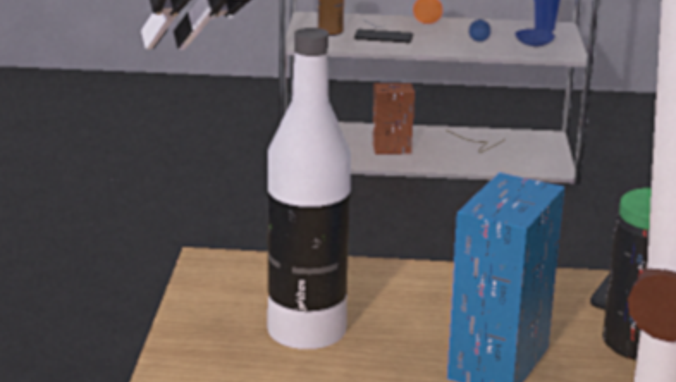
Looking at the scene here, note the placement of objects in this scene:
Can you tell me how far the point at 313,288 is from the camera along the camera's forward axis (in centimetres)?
124.5

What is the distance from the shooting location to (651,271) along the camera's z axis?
3.274ft

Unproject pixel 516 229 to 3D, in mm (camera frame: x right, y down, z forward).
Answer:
(152, 33, 1134)

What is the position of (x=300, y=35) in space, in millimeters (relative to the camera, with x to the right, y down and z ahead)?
(-33, -136, 1171)

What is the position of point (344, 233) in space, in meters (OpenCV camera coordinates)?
(0.007, 0.039, 1.243)

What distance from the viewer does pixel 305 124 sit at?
3.910ft

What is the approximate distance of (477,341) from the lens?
3.928ft

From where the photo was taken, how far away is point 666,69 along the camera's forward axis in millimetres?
937

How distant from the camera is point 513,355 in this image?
1184mm

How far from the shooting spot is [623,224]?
1.221 m

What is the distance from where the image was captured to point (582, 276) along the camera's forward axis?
1.412 metres

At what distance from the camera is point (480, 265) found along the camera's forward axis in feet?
3.824
